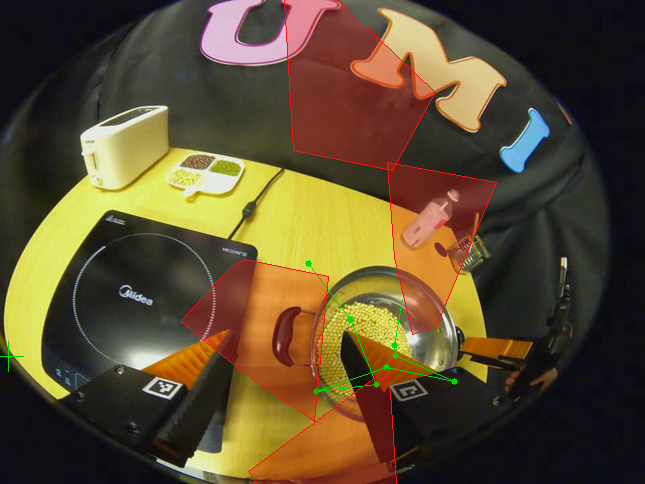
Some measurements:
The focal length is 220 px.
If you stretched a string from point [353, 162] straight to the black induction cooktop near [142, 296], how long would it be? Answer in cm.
Looks like 51.6 cm.
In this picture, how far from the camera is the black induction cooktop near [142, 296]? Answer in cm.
Somewhere near 17.2 cm.
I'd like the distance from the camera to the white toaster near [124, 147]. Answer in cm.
Its depth is about 23.4 cm.
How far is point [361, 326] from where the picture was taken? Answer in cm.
Approximately 29.4 cm.
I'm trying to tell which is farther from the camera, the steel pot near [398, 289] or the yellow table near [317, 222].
The yellow table is more distant.
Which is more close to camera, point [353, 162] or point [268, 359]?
It's point [268, 359].
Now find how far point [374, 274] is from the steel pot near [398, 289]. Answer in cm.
approx 6.3 cm
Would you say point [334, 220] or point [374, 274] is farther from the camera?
It would be point [334, 220].
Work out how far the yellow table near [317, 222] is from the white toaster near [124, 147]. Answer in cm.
Roughly 43.6 cm in a straight line.
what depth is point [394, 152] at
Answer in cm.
The depth is 45.5 cm.
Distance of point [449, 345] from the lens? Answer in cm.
It's about 26.6 cm away.
